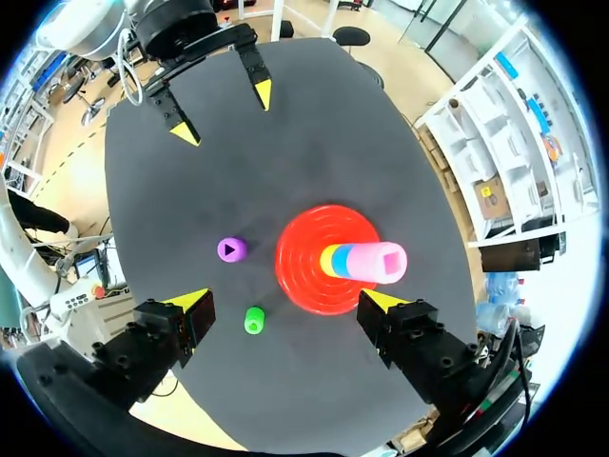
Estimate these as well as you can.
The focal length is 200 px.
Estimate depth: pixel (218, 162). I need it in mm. approx. 312 mm
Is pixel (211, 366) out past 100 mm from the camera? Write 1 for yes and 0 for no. 1
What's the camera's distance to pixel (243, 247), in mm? approx. 268 mm
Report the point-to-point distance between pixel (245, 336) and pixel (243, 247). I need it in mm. approx. 145 mm
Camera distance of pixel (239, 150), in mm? approx. 319 mm
